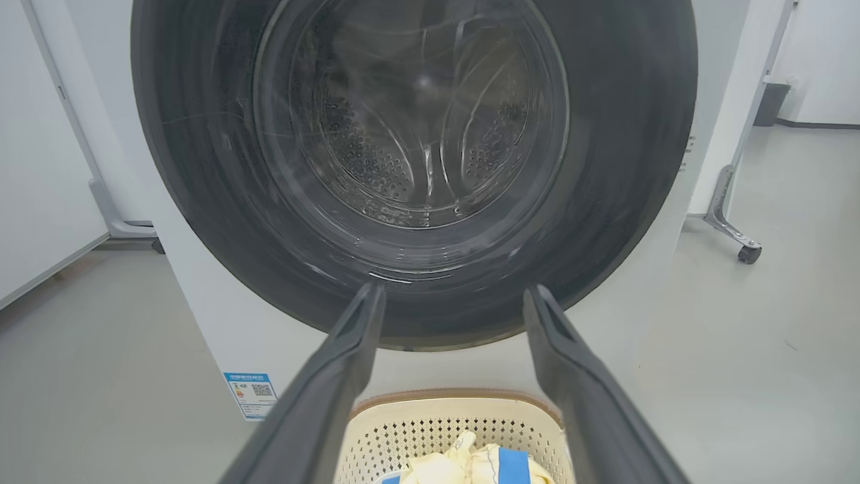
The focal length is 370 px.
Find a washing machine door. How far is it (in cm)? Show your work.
Pixel: (198, 168)
Edges: (157, 166), (677, 166)
Size in pixels = 677 − 157 = 520 px
Physical size ≈ 47.1 cm
Depth = focal length × physical size ÷ size in pixels = 370 × 47.1 ÷ 520 = 33.5 cm
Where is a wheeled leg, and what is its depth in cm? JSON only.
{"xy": [732, 235], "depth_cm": 105.2}
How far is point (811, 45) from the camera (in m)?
2.556
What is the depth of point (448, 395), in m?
0.483
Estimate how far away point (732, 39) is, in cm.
31.0
